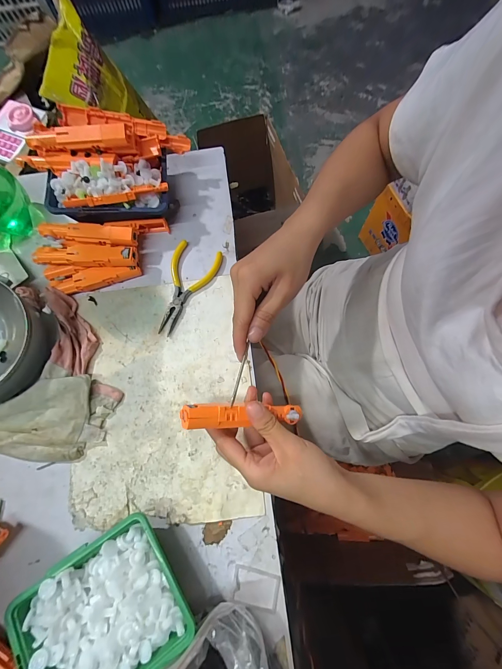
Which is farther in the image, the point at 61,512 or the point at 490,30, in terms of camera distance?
the point at 61,512

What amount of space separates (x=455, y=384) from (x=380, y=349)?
4.23 inches

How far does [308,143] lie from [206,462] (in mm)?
1302

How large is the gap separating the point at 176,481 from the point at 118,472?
0.217 feet

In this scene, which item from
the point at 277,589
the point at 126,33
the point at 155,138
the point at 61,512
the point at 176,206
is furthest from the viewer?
the point at 126,33

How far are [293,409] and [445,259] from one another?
185mm

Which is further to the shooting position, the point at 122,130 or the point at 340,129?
the point at 340,129

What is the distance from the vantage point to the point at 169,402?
334 millimetres

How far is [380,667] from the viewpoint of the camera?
27.76 inches

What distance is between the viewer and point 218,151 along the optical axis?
424mm

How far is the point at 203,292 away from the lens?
36.8 cm

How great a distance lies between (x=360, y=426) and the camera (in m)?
0.39

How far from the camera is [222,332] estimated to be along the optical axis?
0.35 m

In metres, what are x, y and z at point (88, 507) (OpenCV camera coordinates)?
(-0.174, 0.186, 0.308)

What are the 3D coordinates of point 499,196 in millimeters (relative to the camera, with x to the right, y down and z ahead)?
(167, -93, 193)

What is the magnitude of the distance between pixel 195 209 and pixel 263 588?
1.478 feet

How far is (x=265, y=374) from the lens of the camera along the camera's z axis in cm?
42.4

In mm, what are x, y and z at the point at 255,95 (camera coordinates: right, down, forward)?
(21, -1011, 1216)

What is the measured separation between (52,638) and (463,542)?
353mm

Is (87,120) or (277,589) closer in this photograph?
(277,589)

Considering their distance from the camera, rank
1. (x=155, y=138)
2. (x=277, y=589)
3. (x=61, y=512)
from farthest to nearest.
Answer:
(x=155, y=138), (x=61, y=512), (x=277, y=589)

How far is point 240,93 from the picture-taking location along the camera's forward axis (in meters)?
1.20

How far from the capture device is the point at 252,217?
808mm
